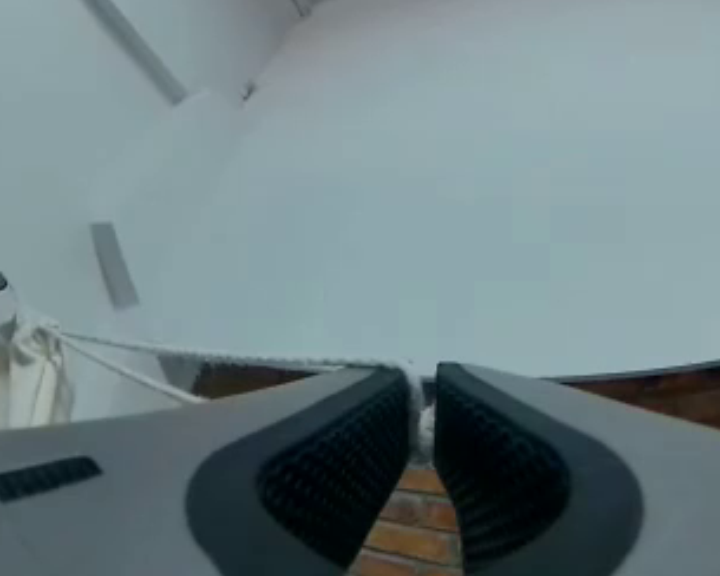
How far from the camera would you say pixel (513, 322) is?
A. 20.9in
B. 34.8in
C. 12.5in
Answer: A
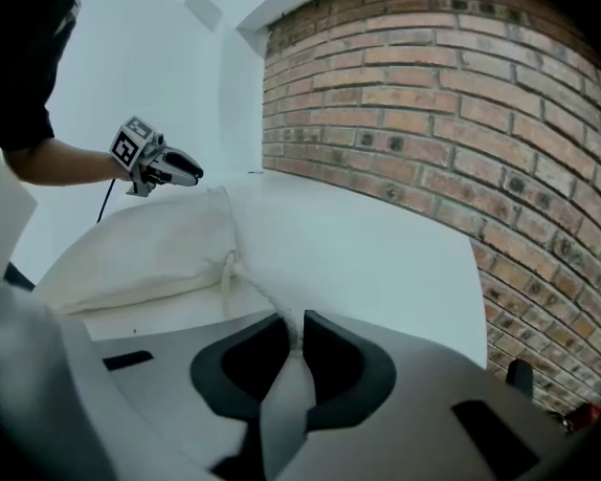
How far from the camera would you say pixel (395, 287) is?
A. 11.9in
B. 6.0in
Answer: B
